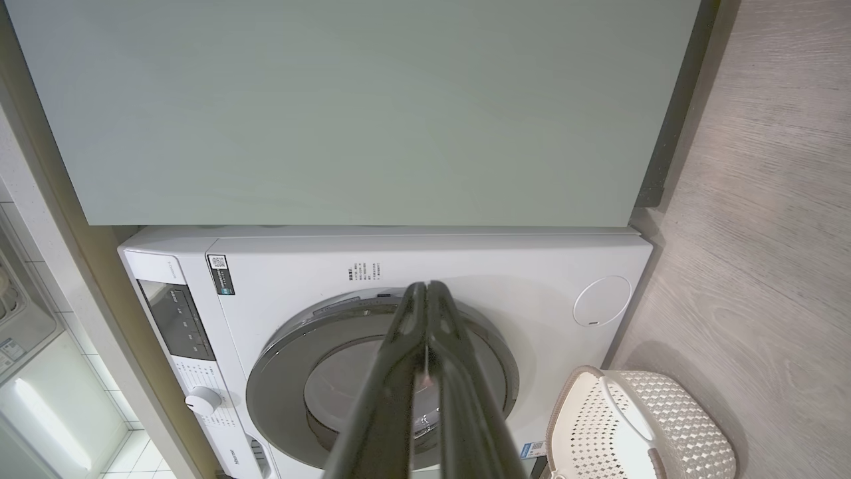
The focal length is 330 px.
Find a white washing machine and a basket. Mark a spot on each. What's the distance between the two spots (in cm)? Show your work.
White washing machine: at (270, 298), depth ≈ 50.9 cm
Basket: at (663, 436), depth ≈ 43.4 cm
Offset across the image ≈ 59.6 cm
Depth offset = 50.9 − 43.4 = 7.5 cm
Total distance = √(offset across the image² + depth offset²) = √(59.6² + 7.5²) = 60.1 cm
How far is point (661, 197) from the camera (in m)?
0.586
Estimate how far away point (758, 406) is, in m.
0.428
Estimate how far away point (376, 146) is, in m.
0.437
